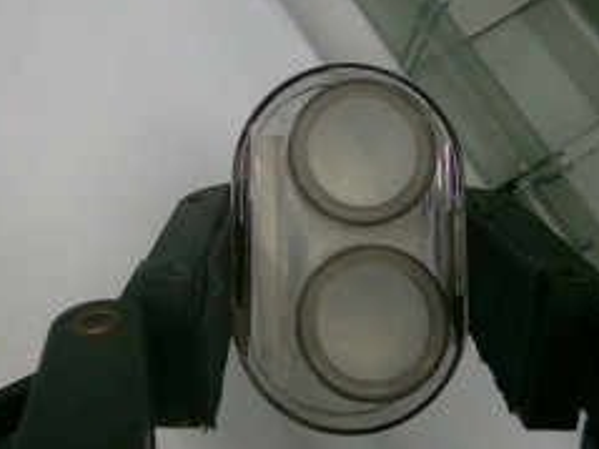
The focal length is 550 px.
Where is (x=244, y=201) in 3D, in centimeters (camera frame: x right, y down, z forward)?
(-0.9, -0.4, 8.5)

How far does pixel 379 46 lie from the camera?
17.2 centimetres

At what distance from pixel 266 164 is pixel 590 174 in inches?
4.91

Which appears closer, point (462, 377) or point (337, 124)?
point (337, 124)

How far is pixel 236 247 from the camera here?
0.086 m

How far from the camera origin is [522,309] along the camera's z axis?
2.83 inches

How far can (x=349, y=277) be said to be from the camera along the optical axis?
0.264 feet

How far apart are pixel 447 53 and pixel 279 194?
78 millimetres

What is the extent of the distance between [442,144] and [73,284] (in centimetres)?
11.4

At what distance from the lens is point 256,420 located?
0.489 ft

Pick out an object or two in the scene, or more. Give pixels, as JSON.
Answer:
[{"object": "clear oval case", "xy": [349, 244]}]

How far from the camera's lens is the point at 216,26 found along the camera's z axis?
0.558ft

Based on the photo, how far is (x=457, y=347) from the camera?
3.24 inches

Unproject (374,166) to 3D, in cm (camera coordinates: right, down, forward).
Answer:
(1.1, -0.9, 8.2)

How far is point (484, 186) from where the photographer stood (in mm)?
163

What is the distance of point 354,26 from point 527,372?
13.1cm

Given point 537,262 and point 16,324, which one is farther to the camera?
point 16,324

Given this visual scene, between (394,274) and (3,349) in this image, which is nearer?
(394,274)
